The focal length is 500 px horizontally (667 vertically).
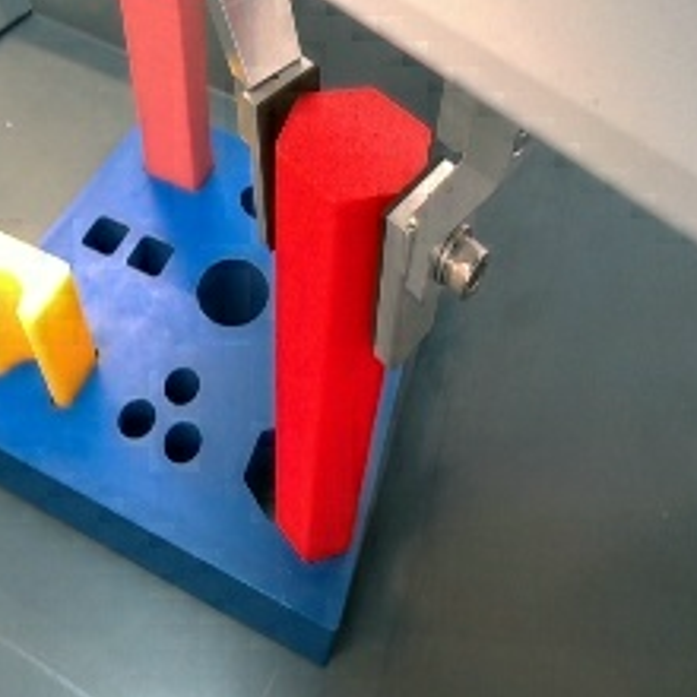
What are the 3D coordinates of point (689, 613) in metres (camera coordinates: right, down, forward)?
(0.176, 0.103, 0.263)

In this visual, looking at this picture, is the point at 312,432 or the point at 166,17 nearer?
the point at 312,432

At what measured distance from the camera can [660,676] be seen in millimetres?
246

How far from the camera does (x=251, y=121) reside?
0.453 ft

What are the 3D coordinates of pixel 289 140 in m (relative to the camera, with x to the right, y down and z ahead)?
(-0.015, -0.041, 0.130)

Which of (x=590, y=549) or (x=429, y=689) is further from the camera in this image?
(x=590, y=549)

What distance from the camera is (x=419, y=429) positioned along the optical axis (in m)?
0.300

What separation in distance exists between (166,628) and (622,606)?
0.776 feet

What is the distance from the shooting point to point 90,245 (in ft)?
1.013

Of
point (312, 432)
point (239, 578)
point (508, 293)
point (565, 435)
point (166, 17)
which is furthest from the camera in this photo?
point (508, 293)

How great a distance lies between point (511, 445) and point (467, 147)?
0.212 meters

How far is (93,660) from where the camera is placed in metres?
0.234

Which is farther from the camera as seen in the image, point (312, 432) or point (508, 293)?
point (508, 293)

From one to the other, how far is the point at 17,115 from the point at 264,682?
0.424 metres

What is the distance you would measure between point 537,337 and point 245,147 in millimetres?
230

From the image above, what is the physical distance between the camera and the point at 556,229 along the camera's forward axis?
0.376m

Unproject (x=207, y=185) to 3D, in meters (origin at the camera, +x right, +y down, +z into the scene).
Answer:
(-0.098, -0.085, 0.341)

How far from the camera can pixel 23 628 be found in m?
0.235

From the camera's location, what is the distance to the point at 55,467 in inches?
8.95

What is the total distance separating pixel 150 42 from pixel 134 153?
80 millimetres

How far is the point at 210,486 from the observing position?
0.235 metres

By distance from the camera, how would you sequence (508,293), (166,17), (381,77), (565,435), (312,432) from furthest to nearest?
(381,77)
(508,293)
(565,435)
(166,17)
(312,432)

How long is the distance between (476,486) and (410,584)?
6.1 centimetres
